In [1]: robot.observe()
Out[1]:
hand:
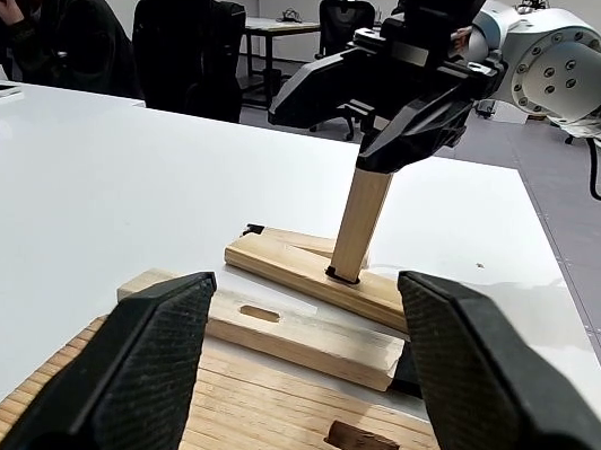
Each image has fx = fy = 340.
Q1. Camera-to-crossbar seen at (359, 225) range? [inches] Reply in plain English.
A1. The crossbar seen at (359, 225) sits about 10 inches away.

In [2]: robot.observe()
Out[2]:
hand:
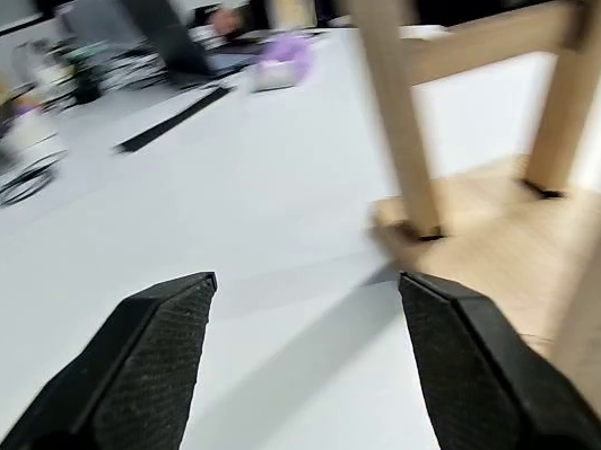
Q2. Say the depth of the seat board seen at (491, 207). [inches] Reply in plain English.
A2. Estimated at 11 inches.

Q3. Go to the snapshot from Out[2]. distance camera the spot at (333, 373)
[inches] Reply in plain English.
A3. The spot at (333, 373) sits about 8 inches away.

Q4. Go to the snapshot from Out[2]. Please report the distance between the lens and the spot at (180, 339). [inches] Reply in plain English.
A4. 3 inches.

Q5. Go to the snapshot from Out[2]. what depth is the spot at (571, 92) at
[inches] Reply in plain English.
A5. The depth is 9 inches.

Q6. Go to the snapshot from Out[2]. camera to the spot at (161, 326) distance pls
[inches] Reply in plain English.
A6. I'd say 3 inches.

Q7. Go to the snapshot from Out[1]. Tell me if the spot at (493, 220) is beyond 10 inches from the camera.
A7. Yes.

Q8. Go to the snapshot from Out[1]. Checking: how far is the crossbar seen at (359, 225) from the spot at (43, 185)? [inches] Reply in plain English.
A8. The distance is about 16 inches.

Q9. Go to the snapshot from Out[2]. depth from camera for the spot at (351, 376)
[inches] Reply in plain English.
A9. 8 inches from the camera.

